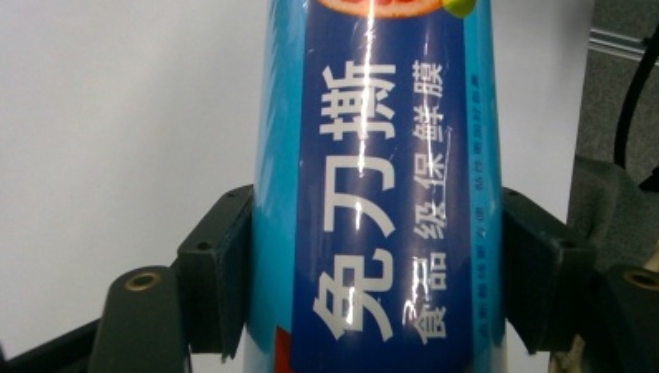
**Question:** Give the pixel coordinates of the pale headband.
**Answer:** Not in the image.

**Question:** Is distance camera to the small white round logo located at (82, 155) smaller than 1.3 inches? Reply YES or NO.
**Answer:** Not in this picture.

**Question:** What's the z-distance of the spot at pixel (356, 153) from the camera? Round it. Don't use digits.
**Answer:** Three inches.

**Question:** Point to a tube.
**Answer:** (378, 204)

